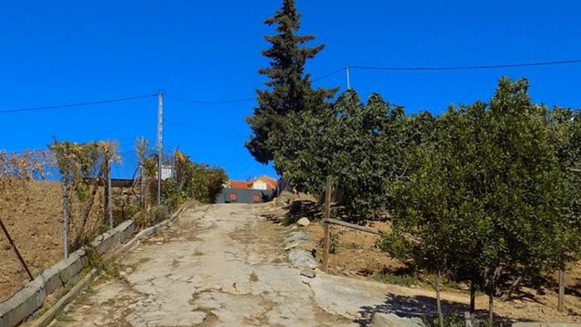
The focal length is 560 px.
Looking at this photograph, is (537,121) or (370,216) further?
(370,216)

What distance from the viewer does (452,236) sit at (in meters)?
7.00

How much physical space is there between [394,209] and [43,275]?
5518 mm

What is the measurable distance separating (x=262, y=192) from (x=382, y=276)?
113 ft

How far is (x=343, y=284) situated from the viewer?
11345mm

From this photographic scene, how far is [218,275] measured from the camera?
11.3 m

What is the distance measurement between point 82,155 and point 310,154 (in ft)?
26.6

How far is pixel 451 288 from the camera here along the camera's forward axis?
12.9 meters

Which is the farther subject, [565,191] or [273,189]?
[273,189]

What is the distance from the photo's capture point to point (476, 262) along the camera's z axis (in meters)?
7.08

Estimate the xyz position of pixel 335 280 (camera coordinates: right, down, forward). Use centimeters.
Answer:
(96, 248, 1151)

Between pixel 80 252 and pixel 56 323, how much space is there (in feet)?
9.45

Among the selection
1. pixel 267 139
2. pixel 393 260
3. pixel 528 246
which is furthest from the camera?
pixel 267 139

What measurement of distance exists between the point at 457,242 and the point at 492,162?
3.67ft

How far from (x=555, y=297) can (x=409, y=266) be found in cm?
375

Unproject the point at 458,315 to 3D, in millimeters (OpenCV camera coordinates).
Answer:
(2792, 2529, 9028)

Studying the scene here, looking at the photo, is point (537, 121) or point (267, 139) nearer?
point (537, 121)

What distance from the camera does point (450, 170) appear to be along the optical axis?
7399 mm

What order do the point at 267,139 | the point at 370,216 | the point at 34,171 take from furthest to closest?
the point at 267,139, the point at 370,216, the point at 34,171

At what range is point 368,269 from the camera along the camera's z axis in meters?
13.1

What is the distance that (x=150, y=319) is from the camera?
26.9ft

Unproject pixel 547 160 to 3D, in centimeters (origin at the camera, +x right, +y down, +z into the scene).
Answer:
(326, -2, 712)

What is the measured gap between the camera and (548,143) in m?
7.27
